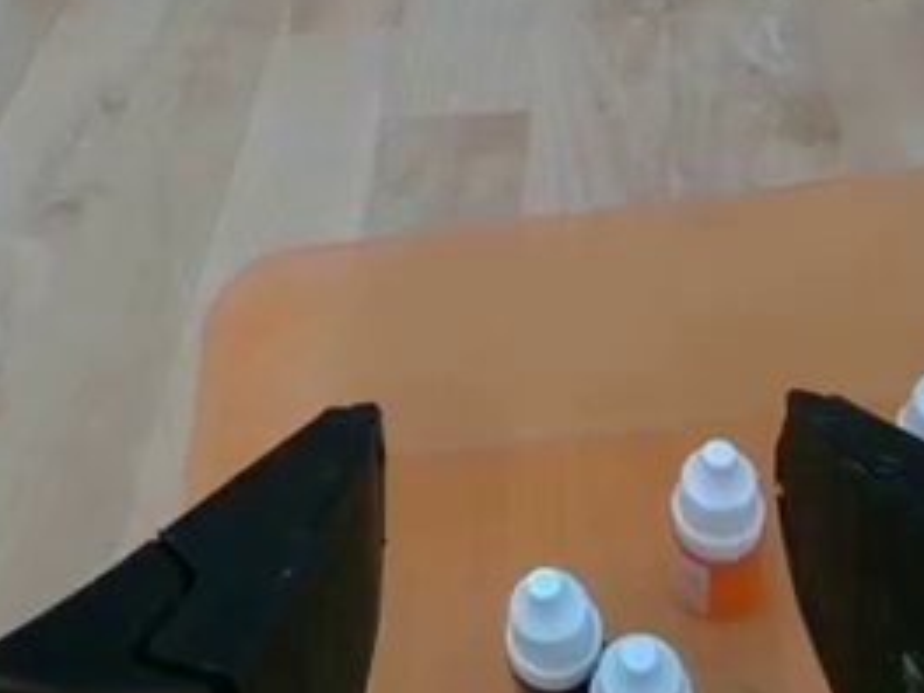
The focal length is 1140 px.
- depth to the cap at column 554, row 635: 8 inches.
